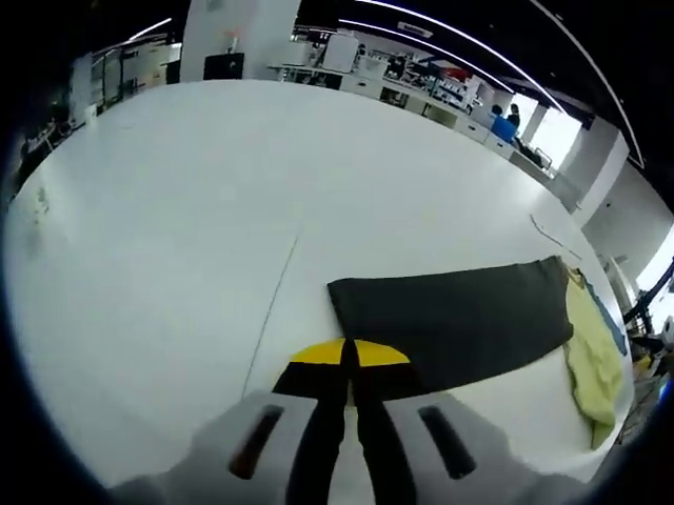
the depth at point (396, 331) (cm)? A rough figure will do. 13
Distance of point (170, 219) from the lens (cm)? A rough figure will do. 15
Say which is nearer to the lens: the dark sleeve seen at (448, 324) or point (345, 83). dark sleeve seen at (448, 324)
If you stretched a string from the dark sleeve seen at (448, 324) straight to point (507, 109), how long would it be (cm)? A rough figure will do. 751
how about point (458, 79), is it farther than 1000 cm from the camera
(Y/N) N
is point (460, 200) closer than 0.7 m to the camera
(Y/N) Y
